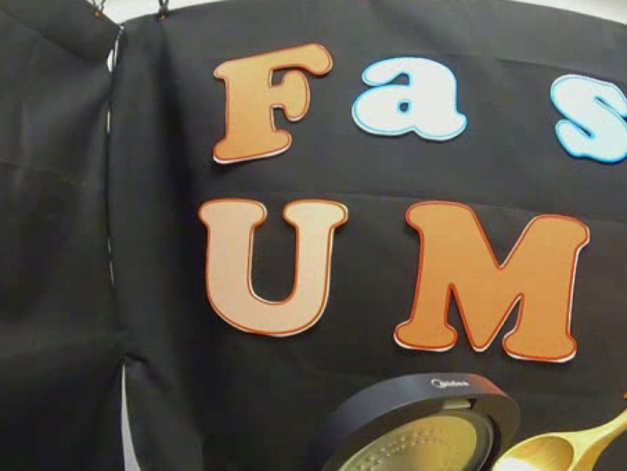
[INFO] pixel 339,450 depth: 0.309m.
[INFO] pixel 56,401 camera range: 0.709m.
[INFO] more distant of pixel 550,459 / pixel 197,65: Pixel 197,65.
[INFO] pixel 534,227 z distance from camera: 0.774m.
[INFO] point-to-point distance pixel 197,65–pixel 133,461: 1.129m.
